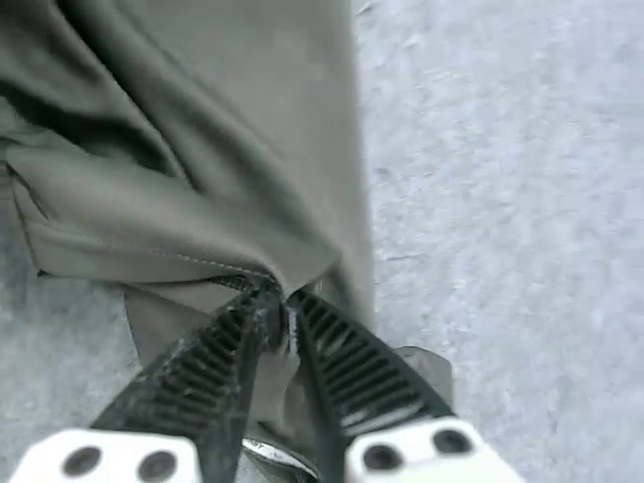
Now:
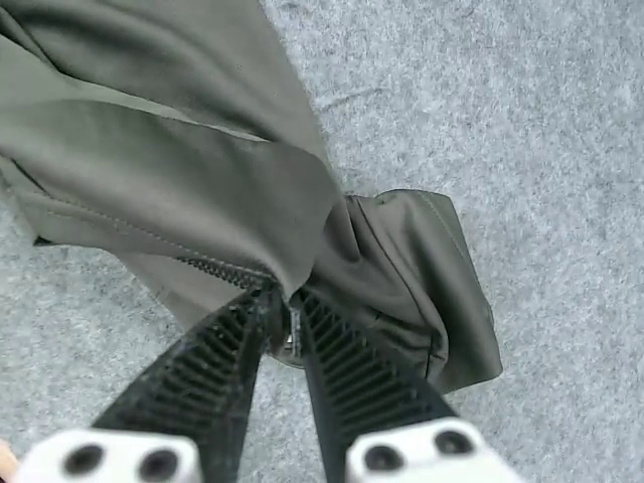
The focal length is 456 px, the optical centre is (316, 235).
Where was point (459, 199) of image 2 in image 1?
[456, 366]
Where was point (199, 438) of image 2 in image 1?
on the gripper
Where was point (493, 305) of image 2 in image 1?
hidden
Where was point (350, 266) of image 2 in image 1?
hidden
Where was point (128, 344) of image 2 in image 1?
hidden
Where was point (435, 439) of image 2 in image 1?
on the gripper
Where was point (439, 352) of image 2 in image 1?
out of view
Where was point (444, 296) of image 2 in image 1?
hidden
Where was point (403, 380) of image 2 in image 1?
on the gripper
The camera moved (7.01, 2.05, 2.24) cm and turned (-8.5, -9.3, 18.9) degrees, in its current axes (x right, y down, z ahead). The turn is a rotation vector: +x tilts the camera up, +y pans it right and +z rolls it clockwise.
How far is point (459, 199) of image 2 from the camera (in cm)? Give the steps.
Same point in image 1: (456, 366)
Lens distortion: small
With the camera's turn undone = (456, 366) rotated by (8.5, 9.3, -18.9) degrees = (563, 236)
Parallax in x = 563 - 459 = 104 px
Pixels from centre = 563 - 316 = 247 px
Depth = (focal length * move right - pixels from centre * move ahead) / parallax = (456 * 7.01 - 247 * 2.24) / 104 = (3196.56 - 553.28) / 104 = 2643.28 / 104 = 25.4 cm
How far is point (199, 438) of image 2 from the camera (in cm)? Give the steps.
Same point in image 1: it moves with the camera, so can't triangulate
Depth by eye ~ 7.9 cm
